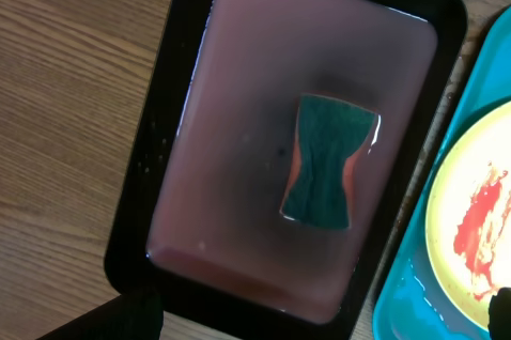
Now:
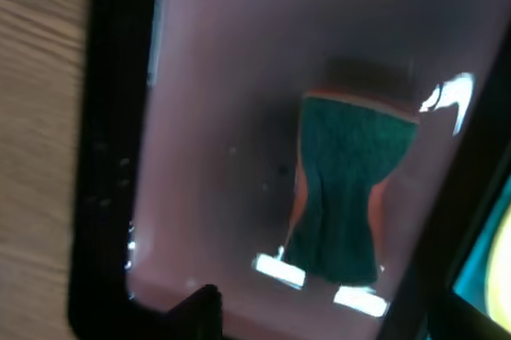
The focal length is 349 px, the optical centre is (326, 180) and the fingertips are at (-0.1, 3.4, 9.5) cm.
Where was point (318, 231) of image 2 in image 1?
[308, 191]
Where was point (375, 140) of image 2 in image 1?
[349, 123]
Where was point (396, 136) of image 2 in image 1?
[362, 121]
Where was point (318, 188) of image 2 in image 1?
[309, 159]
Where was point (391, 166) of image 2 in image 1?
[359, 142]
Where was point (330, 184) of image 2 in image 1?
[318, 154]
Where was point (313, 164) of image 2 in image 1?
[306, 141]
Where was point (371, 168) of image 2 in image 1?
[346, 144]
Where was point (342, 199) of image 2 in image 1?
[326, 165]
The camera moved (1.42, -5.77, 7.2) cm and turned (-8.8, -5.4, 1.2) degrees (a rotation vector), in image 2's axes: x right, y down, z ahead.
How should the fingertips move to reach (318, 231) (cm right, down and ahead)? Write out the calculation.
Same point in image 1: (308, 191)
Lens distortion: small
Corrected for the turn = (308, 191) rotated by (8.8, 5.4, -1.2) degrees = (341, 137)
Disparity in y = 137 − 231 = -94 px
Pixels from centre = 137 − 180 = -43 px
Depth = (focal length × move down − pixels from centre × move ahead) ÷ disparity = (349 × (-5.77) − (-43) × 7.2) ÷ (-94) = (-2013.73 − (-309.6)) ÷ (-94) = -1704.13 ÷ (-94) = 18.1 cm
Right of the camera = (x − centre x) × depth ÷ focal length = (318 − 326) × 18.1 ÷ 349 = -0.4 cm
Down from the camera = (y − centre y) × depth ÷ focal length = (231 − 180) × 18.1 ÷ 349 = 2.6 cm
Offset = (right, down, depth) − fingertips = (-0.4, 2.6, 18.1) − (-0.1, 3.4, 9.5) = (-0.3, -0.8, 8.6) cm
Between the fingers? no
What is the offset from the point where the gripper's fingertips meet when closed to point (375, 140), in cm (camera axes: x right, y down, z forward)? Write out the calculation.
Same point in image 1: (349, 123)
Lens distortion: small
Corrected for the turn = (349, 123) rotated by (8.8, 5.4, -1.2) degrees = (382, 64)
Disparity in y = 64 − 140 = -76 px
Pixels from centre = 64 − 180 = -116 px
Depth = (focal length × move down − pixels from centre × move ahead) ÷ disparity = (349 × (-5.77) − (-116) × 7.2) ÷ (-76) = (-2013.73 − (-835.2)) ÷ (-76) = -1178.53 ÷ (-76) = 15.5 cm
Right of the camera = (x − centre x) × depth ÷ focal length = (375 − 326) × 15.5 ÷ 349 = 2.2 cm
Down from the camera = (y − centre y) × depth ÷ focal length = (140 − 180) × 15.5 ÷ 349 = -1.8 cm
Offset = (right, down, depth) − fingertips = (2.2, -1.8, 15.5) − (-0.1, 3.4, 9.5) = (2.3, -5.2, 6.0) cm
Between the fingers? no
